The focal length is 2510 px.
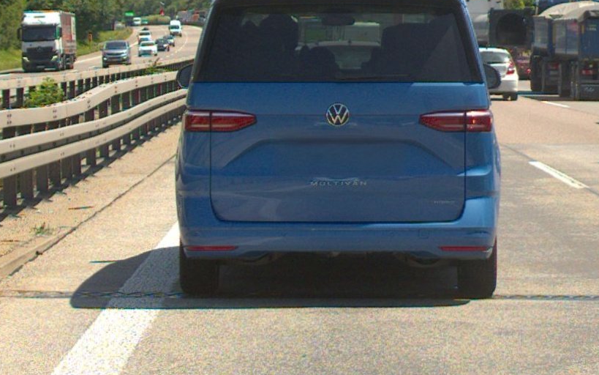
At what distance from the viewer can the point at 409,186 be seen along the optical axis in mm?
13819

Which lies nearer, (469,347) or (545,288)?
(469,347)

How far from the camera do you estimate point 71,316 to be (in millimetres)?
13473

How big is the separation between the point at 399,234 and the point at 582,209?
895 centimetres

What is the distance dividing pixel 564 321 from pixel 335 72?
190cm

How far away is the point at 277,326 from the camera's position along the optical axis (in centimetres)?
1302

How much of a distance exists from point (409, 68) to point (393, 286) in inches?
70.7

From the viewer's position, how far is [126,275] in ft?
51.9

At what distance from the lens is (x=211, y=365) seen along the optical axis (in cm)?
1147

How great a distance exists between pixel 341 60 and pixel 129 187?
39.8ft

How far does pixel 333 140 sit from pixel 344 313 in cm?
97

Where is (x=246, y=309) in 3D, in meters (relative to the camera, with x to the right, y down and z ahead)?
(-0.29, 0.66, 13.81)

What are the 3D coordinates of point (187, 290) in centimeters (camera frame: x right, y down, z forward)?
(-66, 60, 1484)

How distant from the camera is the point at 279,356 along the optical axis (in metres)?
11.8

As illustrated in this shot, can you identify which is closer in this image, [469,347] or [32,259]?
[469,347]

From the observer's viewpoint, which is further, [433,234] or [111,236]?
[111,236]

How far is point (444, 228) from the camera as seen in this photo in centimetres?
1375

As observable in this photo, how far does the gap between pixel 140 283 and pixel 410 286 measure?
5.36ft

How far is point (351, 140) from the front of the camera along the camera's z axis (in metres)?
13.8

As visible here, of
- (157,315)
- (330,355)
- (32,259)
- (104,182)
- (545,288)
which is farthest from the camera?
(104,182)

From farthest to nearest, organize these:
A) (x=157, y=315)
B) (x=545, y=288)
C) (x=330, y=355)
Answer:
(x=545, y=288) > (x=157, y=315) > (x=330, y=355)

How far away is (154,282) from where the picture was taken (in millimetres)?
15285

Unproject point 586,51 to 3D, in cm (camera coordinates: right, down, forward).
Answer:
(884, -415, 7704)
